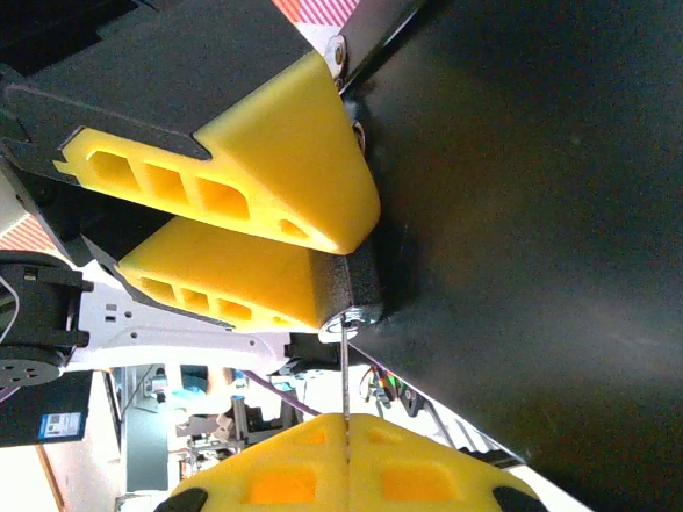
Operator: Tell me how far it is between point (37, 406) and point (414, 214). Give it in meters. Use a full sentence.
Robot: The Euclidean distance from point (37, 406) to point (414, 214) measures 0.998 m.
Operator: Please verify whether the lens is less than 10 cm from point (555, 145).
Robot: Yep
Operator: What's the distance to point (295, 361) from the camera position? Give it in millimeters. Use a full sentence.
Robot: The distance from the camera to point (295, 361) is 479 mm.
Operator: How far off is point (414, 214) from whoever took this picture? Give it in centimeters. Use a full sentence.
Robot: Along the camera's viewing axis, point (414, 214) is 8.7 cm out.
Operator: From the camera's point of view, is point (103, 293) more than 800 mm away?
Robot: Nope
